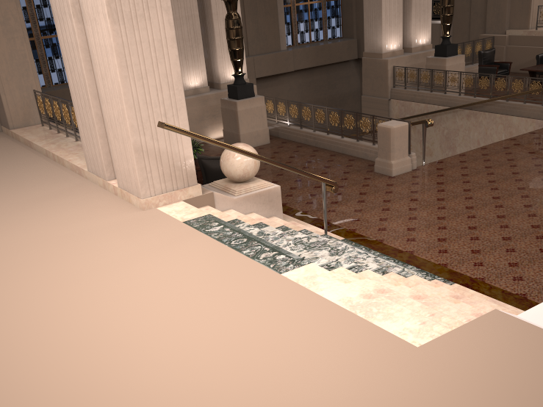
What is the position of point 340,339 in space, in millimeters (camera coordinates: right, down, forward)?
(466, 907, 4278)

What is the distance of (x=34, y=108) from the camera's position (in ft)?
39.4

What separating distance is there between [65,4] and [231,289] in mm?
4229

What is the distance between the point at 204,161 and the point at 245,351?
5.88 metres

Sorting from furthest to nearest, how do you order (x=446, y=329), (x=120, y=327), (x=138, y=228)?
(x=138, y=228) > (x=120, y=327) > (x=446, y=329)

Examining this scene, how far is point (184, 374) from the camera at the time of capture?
4034 mm

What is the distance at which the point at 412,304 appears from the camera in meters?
4.94

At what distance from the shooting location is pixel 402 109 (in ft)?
55.8

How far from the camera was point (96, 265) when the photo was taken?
5.89 metres

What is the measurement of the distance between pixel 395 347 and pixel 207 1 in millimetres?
11684

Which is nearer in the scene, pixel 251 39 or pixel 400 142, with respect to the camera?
pixel 400 142

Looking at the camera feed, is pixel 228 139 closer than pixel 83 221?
No

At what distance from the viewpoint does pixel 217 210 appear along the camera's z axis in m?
7.49

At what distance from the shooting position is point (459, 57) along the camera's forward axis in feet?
54.2

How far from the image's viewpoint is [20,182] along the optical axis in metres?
8.88

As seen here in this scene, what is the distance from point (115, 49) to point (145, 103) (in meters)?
0.60

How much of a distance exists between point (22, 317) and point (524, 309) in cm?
467

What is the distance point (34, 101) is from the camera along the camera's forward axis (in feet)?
39.3

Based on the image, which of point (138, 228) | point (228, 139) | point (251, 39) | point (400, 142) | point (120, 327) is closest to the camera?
point (120, 327)

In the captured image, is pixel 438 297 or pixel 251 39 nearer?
pixel 438 297

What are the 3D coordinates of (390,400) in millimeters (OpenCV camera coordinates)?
(683, 1118, 3582)

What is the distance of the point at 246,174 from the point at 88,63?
86.0 inches

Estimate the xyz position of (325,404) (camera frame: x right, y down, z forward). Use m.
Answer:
(0.31, 1.15, 3.60)
